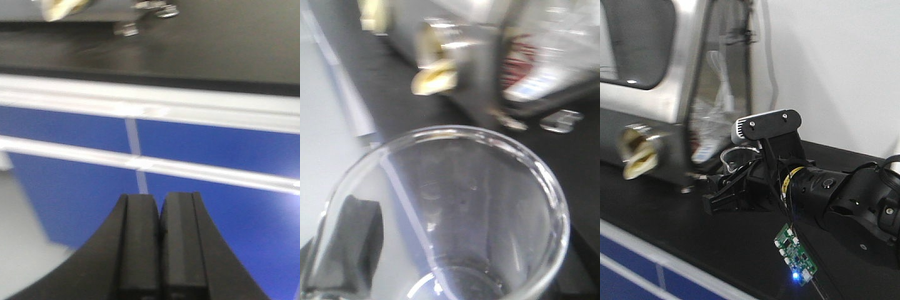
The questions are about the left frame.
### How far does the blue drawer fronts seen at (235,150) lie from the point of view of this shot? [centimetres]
57.9

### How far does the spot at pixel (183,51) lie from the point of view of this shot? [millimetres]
582

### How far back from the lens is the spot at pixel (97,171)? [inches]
29.8

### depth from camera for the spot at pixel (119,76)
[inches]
21.0

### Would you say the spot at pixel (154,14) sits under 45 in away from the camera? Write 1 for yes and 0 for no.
1

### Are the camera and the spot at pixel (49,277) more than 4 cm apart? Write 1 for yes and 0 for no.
1

